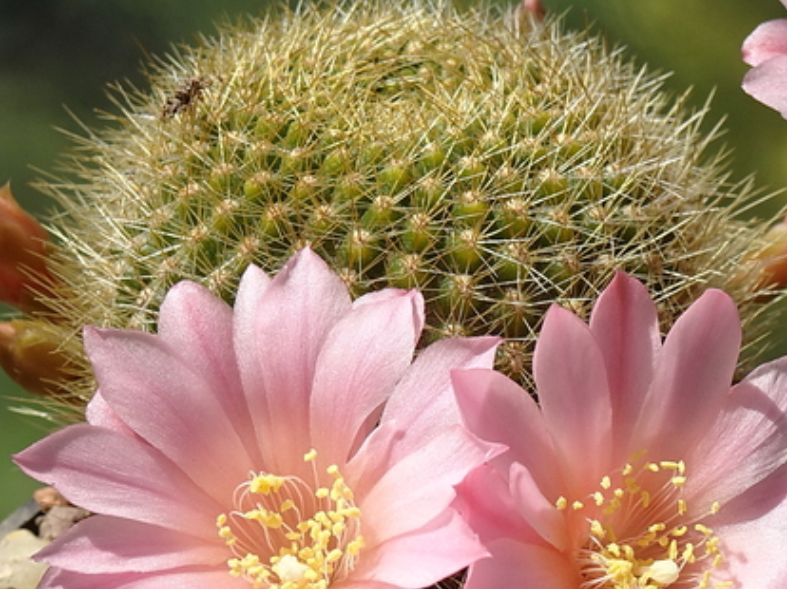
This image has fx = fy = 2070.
> How far off is the pink flower at [265, 498] from the small white pebble at [14, 565]?
3.2 cm
> what's the real distance the flower center at [645, 538] to the pale pink petal at [289, 348]
3.2 cm
> In this picture, how far from the camera is the flower center at [645, 538]?
16.5 cm
> the depth at the pale pink petal at [289, 348]?
15.9 cm
> In this picture, how far from the camera is the pink flower at [265, 498]?
16.6 cm
> For this image, is the point at [105, 415] less than 20 cm away from the camera?
Yes
